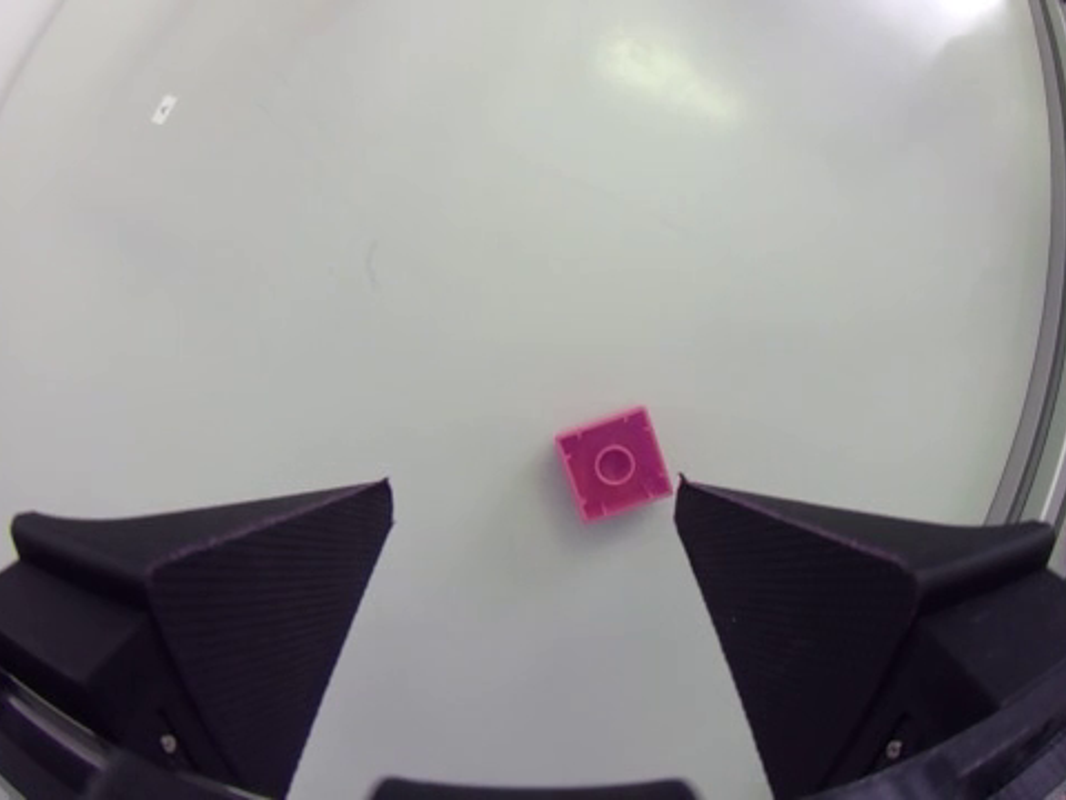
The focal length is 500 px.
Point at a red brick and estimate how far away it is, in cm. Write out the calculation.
Pixel: (611, 465)
Endpoints: (567, 481), (660, 450)
Span in the image = √((660 - 567)² + (481 - 450)²) = 98 px
True span ≈ 3.3 cm
Depth = focal length × true span / span in the image = 500 × 3.3 / 98 = 16.8 cm
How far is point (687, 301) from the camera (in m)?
0.185
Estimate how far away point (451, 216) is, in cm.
19.4
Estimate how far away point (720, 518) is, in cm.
8.9
